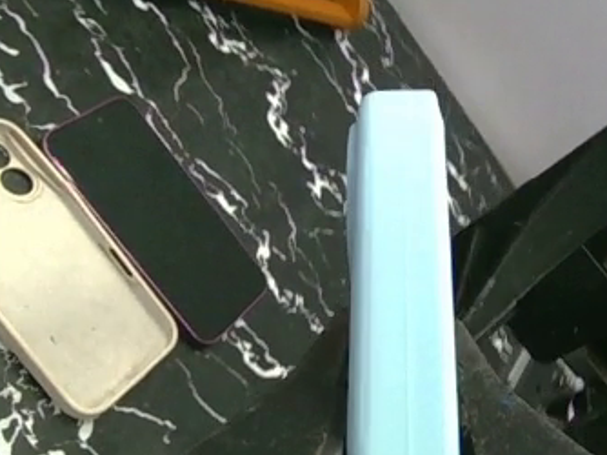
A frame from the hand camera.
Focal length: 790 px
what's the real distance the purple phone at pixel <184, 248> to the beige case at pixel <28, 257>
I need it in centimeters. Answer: 9.1 cm or so.
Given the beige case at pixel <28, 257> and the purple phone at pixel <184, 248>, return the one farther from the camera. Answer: Farther: the purple phone
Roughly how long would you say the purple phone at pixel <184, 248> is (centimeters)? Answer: Approximately 14.6 cm.
